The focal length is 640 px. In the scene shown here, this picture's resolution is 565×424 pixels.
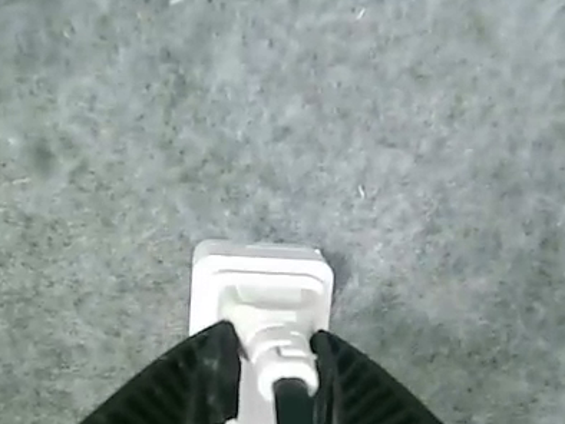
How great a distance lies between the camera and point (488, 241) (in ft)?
0.474

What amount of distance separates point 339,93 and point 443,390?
3.16 inches

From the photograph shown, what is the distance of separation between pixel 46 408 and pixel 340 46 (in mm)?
113

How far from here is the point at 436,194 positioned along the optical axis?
0.141 meters

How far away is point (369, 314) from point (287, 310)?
0.029 m

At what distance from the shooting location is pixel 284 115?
0.134 m

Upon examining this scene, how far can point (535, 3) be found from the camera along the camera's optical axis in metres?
0.125

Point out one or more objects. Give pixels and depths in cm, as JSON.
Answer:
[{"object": "white plug", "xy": [274, 353], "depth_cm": 12.0}, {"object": "white block", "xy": [261, 277], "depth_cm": 13.5}]

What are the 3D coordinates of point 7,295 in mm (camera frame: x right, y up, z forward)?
(-63, -19, 151)

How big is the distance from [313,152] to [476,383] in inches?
2.90

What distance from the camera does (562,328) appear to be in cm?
15.3

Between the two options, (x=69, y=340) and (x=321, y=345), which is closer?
(x=321, y=345)

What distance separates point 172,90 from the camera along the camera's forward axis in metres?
0.133

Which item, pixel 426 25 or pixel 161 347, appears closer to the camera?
pixel 426 25

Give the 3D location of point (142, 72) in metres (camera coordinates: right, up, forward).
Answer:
(-0.028, 0.028, 0.132)

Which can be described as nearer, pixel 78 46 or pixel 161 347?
pixel 78 46

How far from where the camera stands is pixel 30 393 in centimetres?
16.1

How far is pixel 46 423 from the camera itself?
0.165 meters
